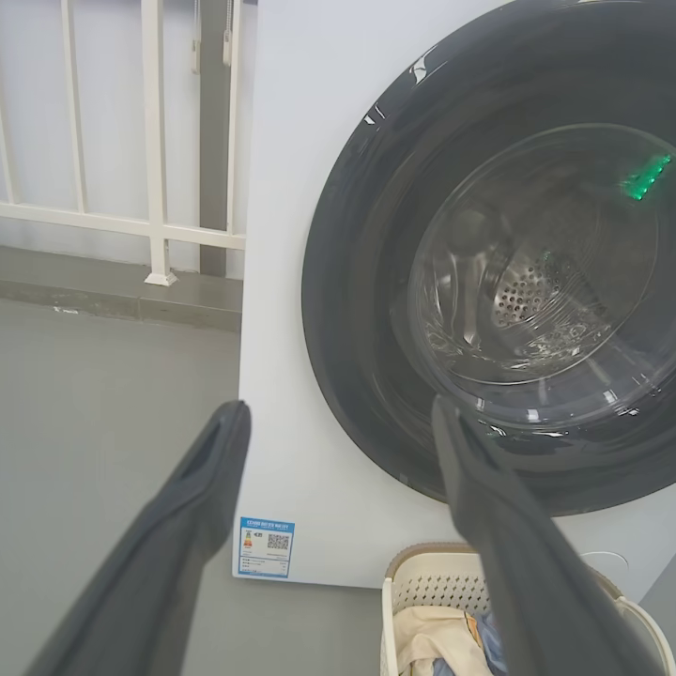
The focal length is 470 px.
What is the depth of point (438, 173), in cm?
37.5
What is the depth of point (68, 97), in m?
1.012
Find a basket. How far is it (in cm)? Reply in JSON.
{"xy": [436, 574], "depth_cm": 54.6}
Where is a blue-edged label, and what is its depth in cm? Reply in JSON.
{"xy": [265, 536], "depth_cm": 54.9}
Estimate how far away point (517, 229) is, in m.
0.436
